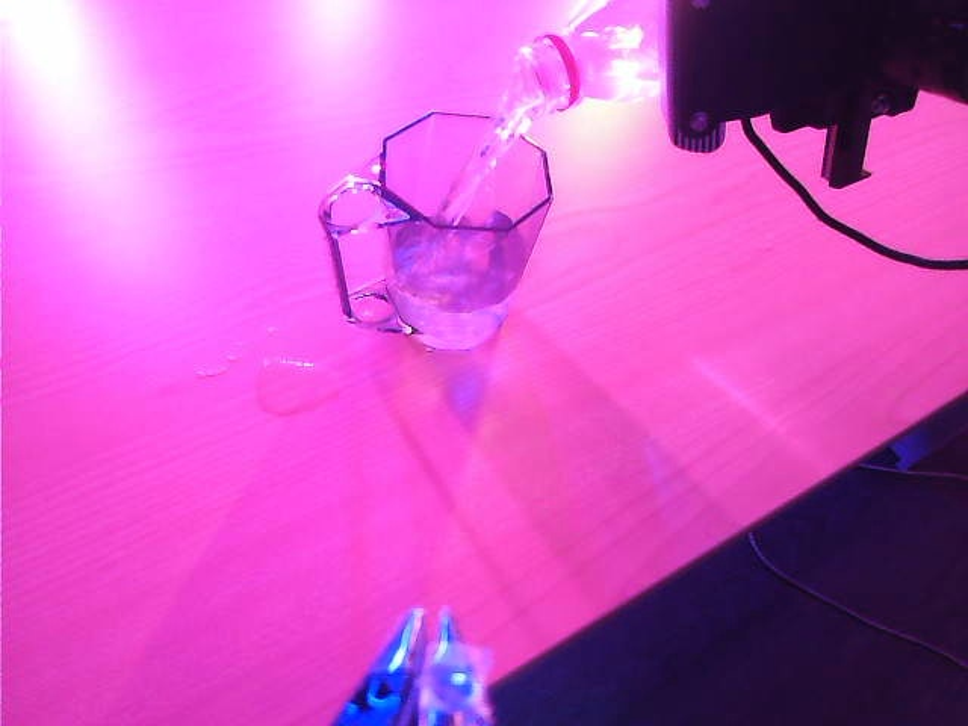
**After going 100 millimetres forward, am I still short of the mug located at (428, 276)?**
Yes

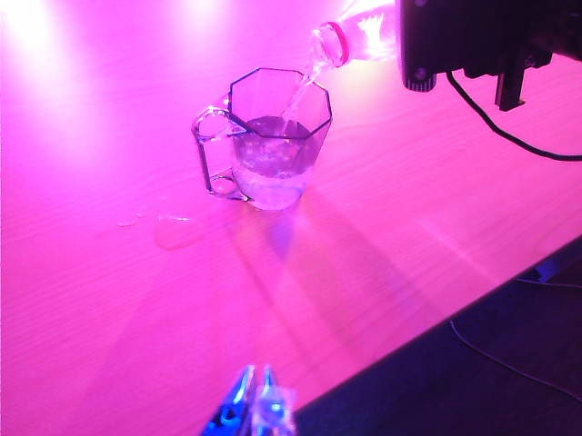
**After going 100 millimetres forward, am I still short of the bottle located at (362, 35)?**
Yes

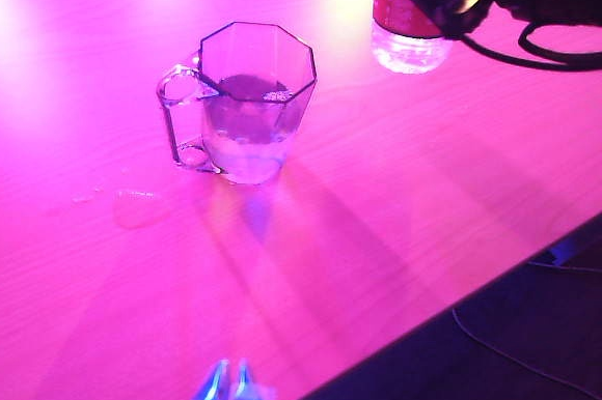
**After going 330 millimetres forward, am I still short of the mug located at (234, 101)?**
No

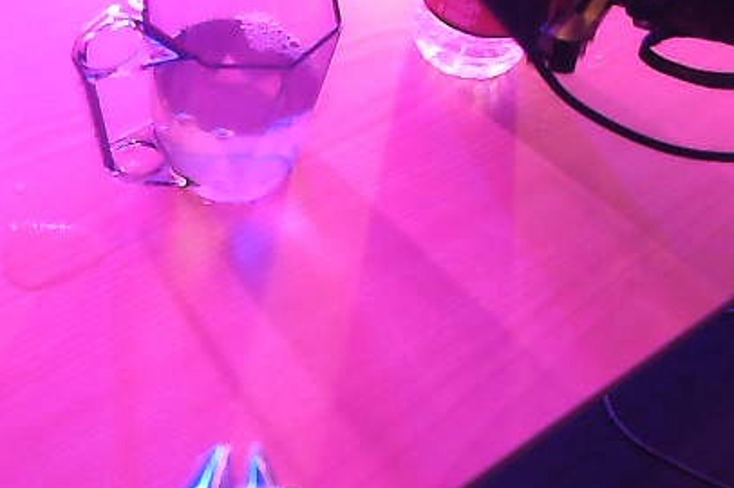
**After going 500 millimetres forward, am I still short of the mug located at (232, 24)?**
No

